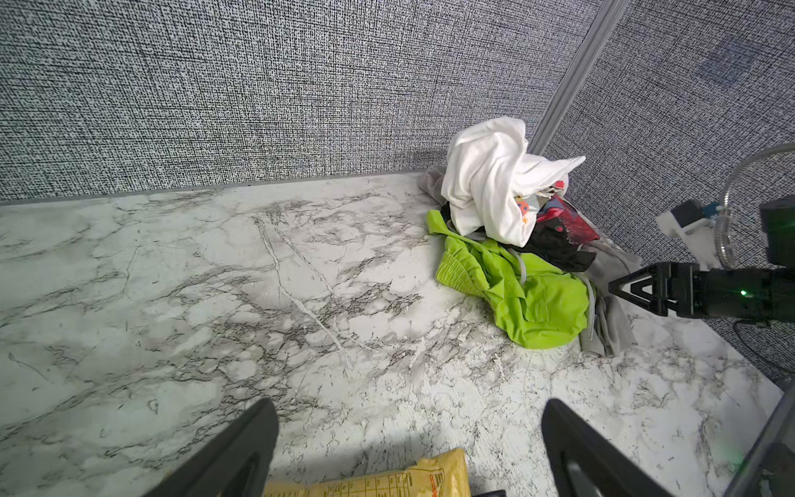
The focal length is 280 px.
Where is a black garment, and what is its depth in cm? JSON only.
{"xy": [550, 245], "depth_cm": 47.5}
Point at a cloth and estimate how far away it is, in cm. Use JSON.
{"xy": [539, 309], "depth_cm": 43.9}
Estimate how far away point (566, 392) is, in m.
0.399
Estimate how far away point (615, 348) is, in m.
0.451
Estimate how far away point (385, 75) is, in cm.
55.0
